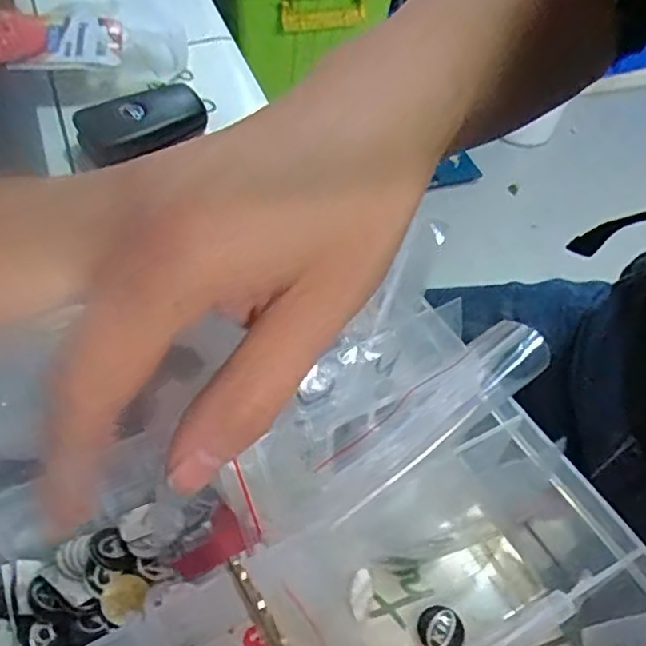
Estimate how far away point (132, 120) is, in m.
0.291
